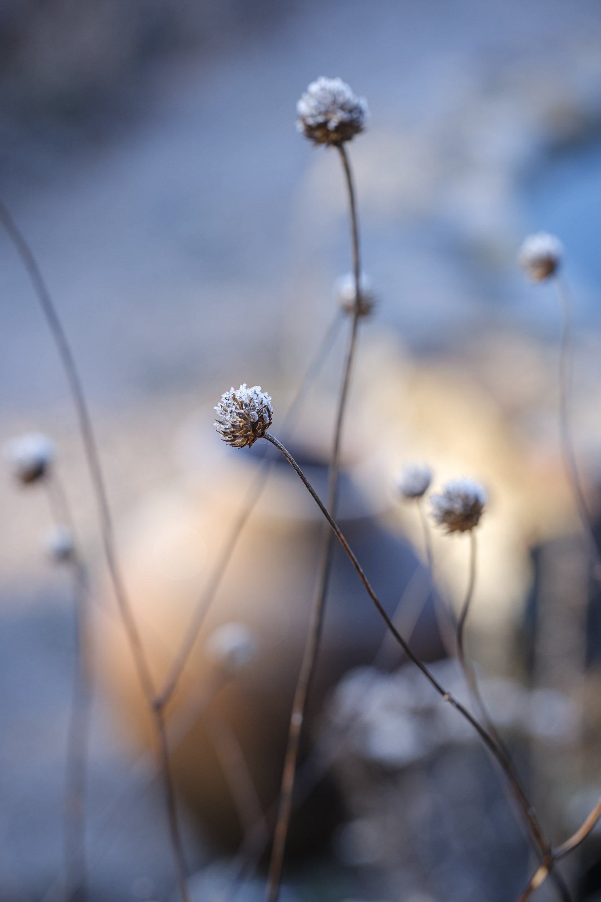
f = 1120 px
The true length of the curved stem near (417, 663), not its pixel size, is 0.100 meters.
